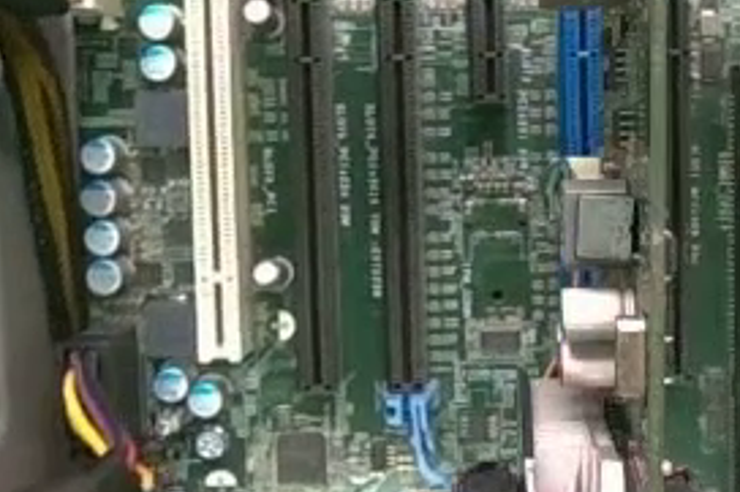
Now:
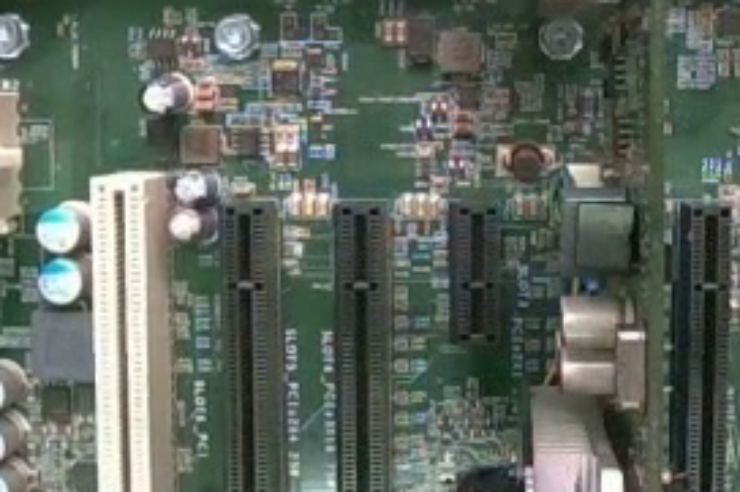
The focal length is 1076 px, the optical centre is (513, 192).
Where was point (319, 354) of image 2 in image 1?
[364, 125]
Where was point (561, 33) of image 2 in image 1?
out of view
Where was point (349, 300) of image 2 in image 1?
[389, 70]
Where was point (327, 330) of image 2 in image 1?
[371, 103]
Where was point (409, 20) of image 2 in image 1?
out of view
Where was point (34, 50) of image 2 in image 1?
out of view
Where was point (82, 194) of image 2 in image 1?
out of view
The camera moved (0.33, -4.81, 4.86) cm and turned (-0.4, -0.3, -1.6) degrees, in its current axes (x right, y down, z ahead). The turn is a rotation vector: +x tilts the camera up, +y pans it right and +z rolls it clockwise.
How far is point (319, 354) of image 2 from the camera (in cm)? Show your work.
Match in image 1: (364, 125)
Lens distortion: small
Without the rotation = (364, 125) rotated by (0.4, 0.3, 1.6) degrees = (372, 113)
Shift in y = 113 − 354 = -241 px
Pixels from centre = 113 − 192 = -79 px
Depth = (focal length × move down − pixels from centre × move ahead) ÷ shift = (1076 × (-4.81) − (-79) × 4.86) ÷ (-241) = (-5175.56 − (-383.94)) ÷ (-241) = -4791.62 ÷ (-241) = 19.9 cm
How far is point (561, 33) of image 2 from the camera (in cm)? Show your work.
Match in image 1: out of view, so can't triangulate
Depth ≈ 19.2 cm
